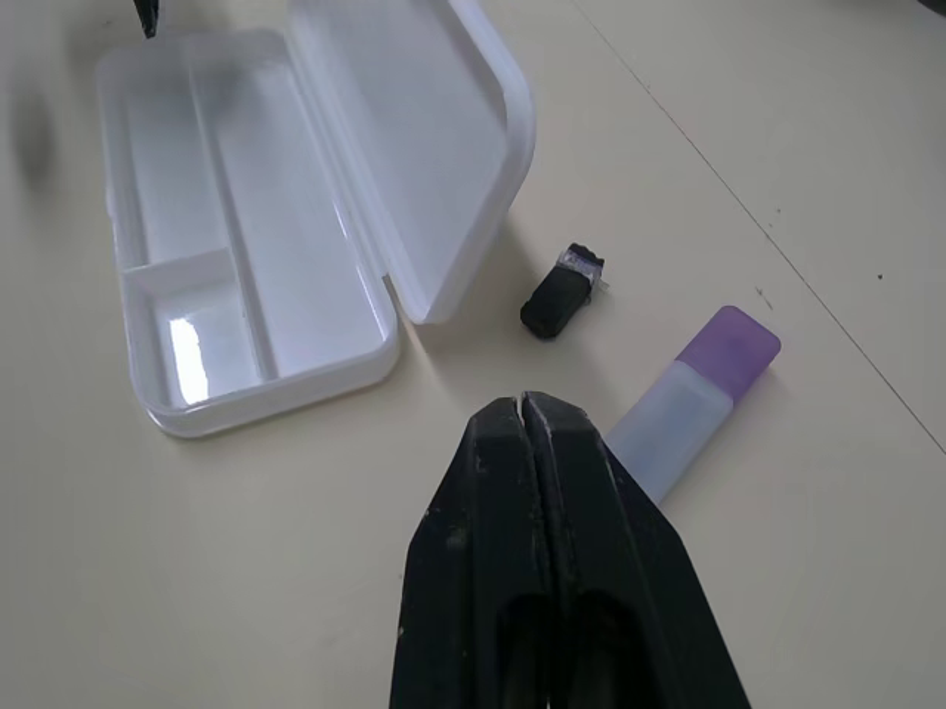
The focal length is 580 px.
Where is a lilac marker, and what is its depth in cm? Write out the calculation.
Location: (674, 420)
Opposite edges: (663, 374), (721, 424)
Apparent size = √((721 - 663)² + (424 - 374)²) = 77 px
Real size ≈ 2.5 cm
Depth = focal length · real size / apparent size = 580 · 2.5 / 77 = 18.8 cm
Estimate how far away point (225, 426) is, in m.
0.190
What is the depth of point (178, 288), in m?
0.213
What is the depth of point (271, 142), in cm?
25.6
